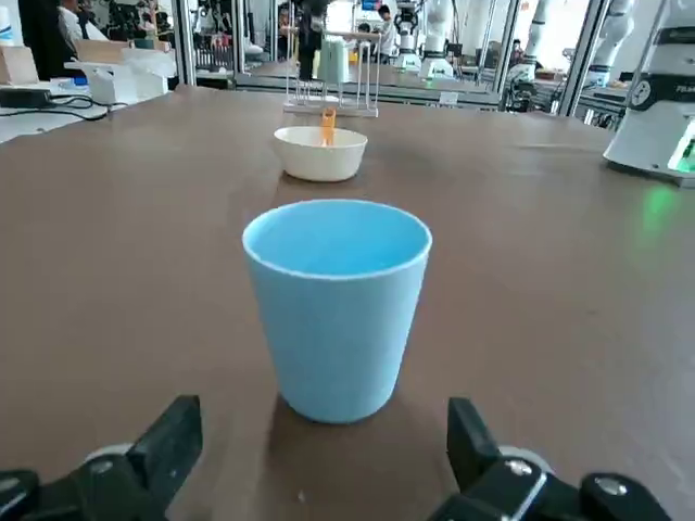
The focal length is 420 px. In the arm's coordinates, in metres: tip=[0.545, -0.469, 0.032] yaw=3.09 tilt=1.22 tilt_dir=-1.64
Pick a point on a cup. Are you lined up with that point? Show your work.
Cup: pixel (338, 304)
Where the gripper would land if it went straight down: (324, 467)
Error right in the image ≈ 0.003 m
Error up in the image ≈ 0.008 m
Image right, in the arm's axes = (cos(yaw), sin(yaw)) = (cos(3.09), sin(3.09)) = (-0.999, 0.052)
Image up, in the arm's axes = (-sin(yaw), cos(yaw)) = (-0.052, -0.999)
Move = error right × image right + error up × image up = 0.003 × (-0.999, 0.052) + 0.008 × (-0.052, -0.999) = (-0.003, -0.008) m
Target = tip + move = (0.545, -0.469) + (-0.003, -0.008) = (0.542, -0.477) m
Length of the move = √((-0.003)² + (-0.008)²) = 0.009 m
Lined up (within 0.02 m)? 0.009 < 0.02, so yes
